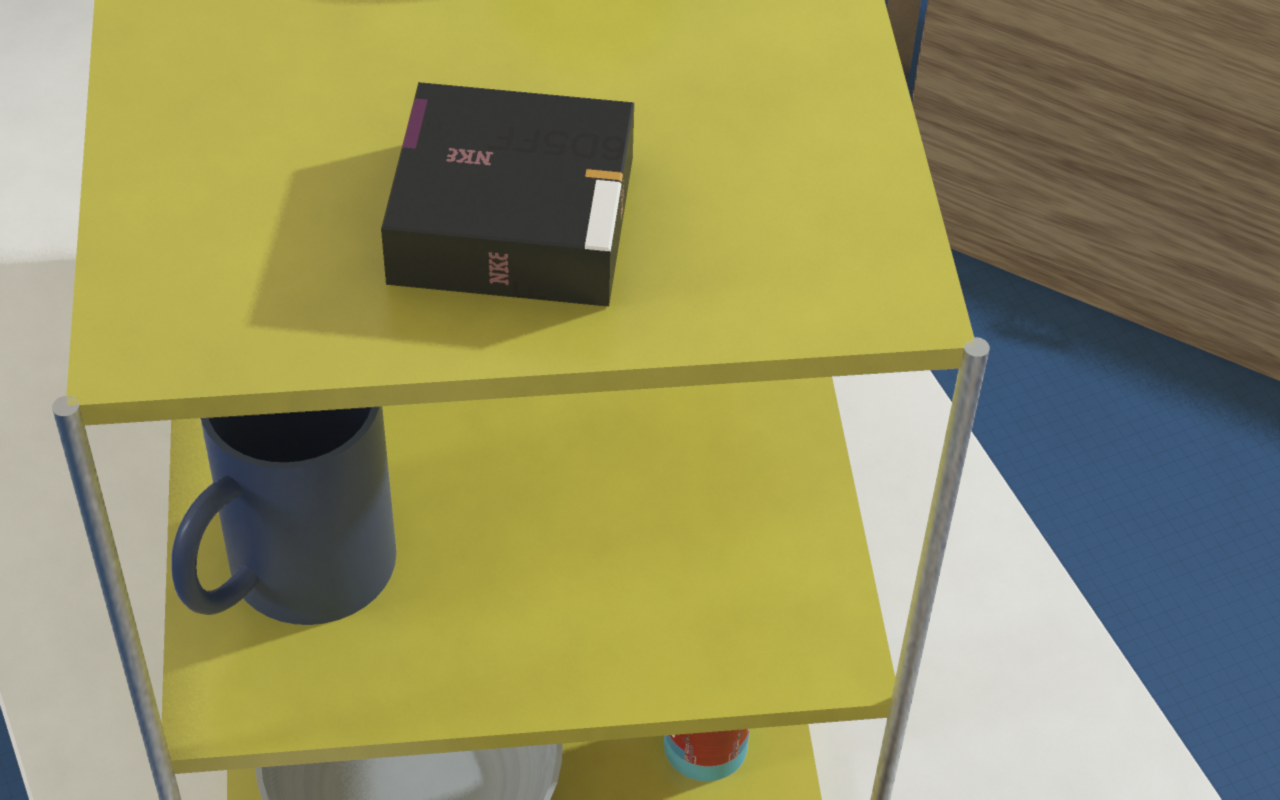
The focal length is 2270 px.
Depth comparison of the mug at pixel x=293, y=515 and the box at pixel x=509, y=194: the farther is the mug.
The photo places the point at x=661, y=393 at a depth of 1044 mm.
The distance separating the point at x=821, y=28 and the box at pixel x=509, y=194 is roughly 170 mm.
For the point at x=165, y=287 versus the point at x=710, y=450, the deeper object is the point at x=710, y=450.
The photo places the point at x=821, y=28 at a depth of 869 mm.
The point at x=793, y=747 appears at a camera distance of 1186 mm.
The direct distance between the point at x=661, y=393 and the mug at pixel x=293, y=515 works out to 213 mm.
